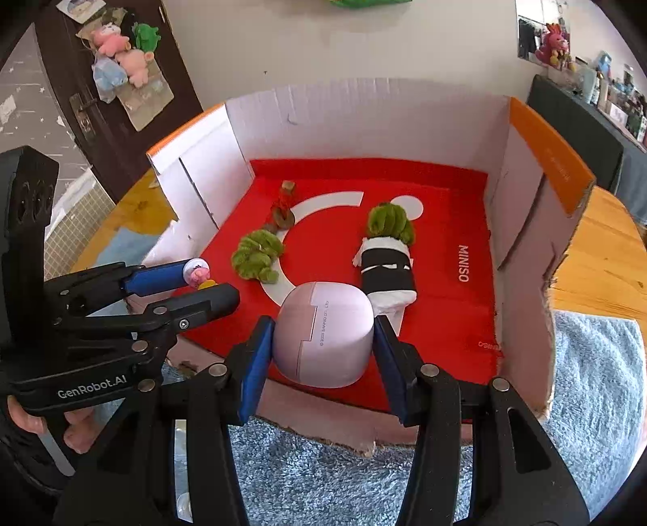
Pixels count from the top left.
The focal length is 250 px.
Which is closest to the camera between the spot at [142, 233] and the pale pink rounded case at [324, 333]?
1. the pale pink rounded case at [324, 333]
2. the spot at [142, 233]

1.

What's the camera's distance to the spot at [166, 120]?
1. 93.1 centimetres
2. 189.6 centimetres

1.

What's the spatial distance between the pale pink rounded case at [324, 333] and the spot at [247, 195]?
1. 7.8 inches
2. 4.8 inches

1.

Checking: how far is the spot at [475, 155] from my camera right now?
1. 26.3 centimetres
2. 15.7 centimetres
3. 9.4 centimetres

2.

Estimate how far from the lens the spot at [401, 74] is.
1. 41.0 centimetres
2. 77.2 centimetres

2.

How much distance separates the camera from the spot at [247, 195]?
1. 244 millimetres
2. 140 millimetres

1.

